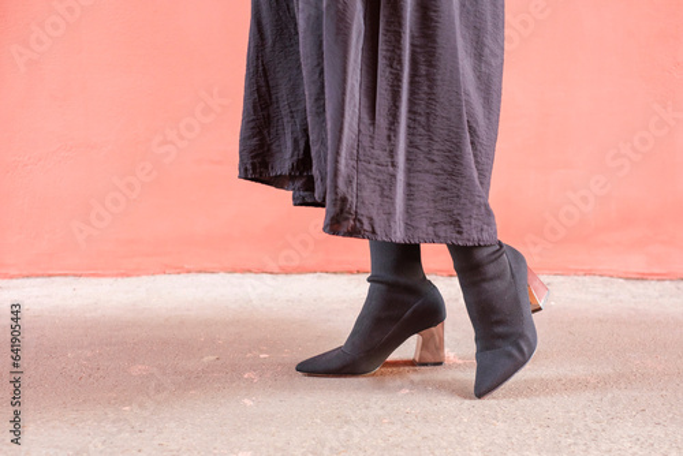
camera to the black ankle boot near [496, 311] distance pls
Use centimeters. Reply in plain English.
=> Measured from the camera, the black ankle boot near [496, 311] is 119.0 centimeters away.
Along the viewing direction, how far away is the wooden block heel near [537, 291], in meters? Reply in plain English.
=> Seen from the camera, the wooden block heel near [537, 291] lies at a depth of 1.267 meters.
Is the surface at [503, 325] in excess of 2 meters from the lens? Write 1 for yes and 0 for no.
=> 0
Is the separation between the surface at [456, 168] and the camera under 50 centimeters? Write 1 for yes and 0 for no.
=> 0
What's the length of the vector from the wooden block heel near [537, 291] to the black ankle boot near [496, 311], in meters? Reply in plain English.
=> The estimated distance from the black ankle boot near [496, 311] to the wooden block heel near [537, 291] is 0.115 meters.
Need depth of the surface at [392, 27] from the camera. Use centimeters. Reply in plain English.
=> From the viewpoint of this photo, the surface at [392, 27] is 108.4 centimeters away.
